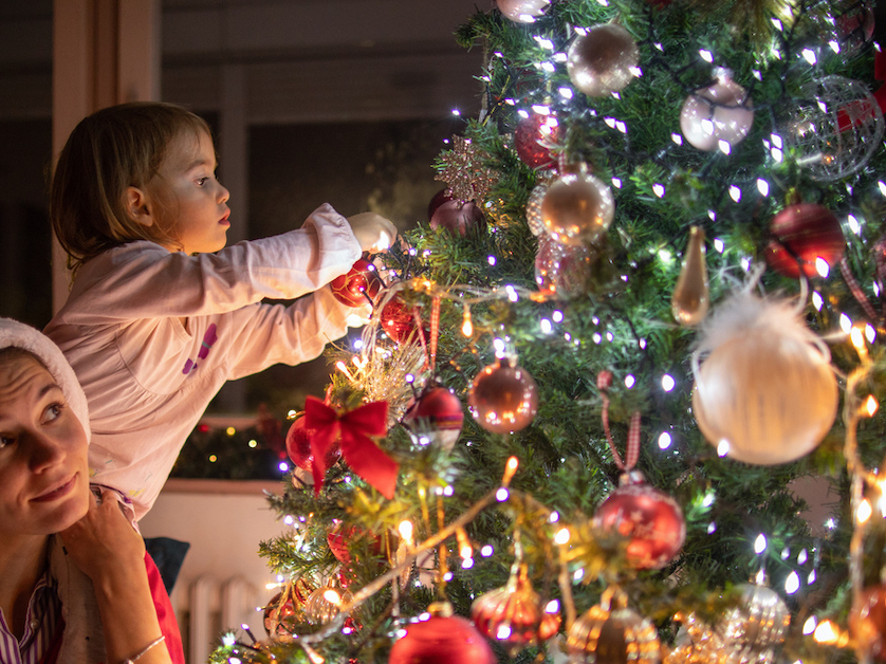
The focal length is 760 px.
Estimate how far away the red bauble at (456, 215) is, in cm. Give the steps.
Edges: (428, 214), (484, 214)
Real span ≈ 7.0 cm
Apparent span = 484 - 428 = 56 px
Distance = focal length × real span / apparent span = 760 × 7.0 / 56 = 95.0 cm
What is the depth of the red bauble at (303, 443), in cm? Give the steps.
Edges: (288, 429), (338, 458)
Real span ≈ 7.2 cm
Apparent span = √((338 - 288)² + (458 - 429)²) = 58 px
Distance = focal length × real span / apparent span = 760 × 7.2 / 58 = 94.3 cm
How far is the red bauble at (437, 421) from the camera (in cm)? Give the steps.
Edges: (442, 386), (443, 449)
Real span ≈ 6.0 cm
Apparent span = √((443 - 442)² + (449 - 386)²) = 63 px
Distance = focal length × real span / apparent span = 760 × 6.0 / 63 = 72.4 cm
